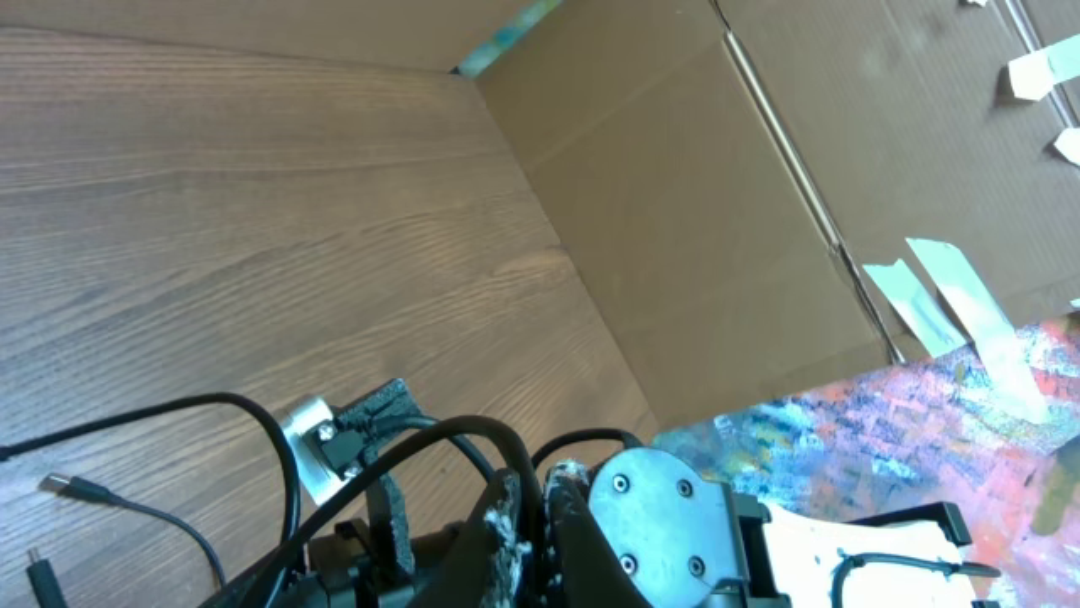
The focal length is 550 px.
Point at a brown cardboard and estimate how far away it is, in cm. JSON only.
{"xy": [620, 102], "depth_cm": 98.0}
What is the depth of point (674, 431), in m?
1.130
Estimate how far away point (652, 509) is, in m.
0.191
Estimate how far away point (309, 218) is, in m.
0.657
